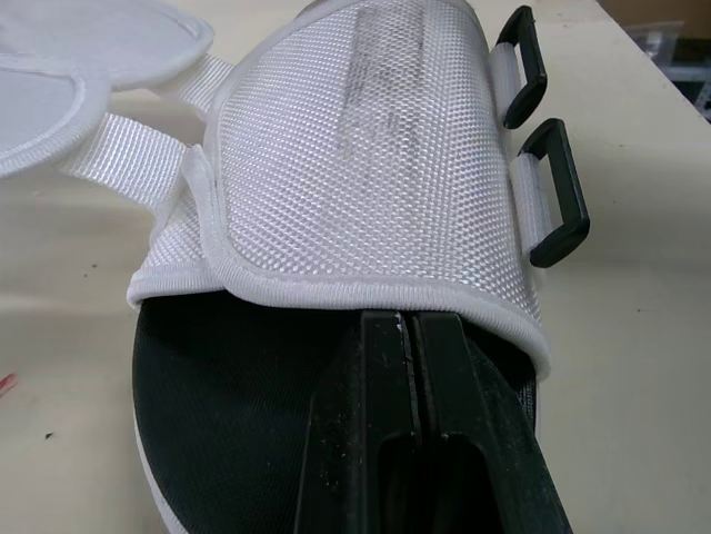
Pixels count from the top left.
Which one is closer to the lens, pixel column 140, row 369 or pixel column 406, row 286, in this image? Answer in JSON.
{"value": "pixel column 406, row 286"}
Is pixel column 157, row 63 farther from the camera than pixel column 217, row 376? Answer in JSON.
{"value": true}
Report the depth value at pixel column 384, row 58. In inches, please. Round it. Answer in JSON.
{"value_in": 5}
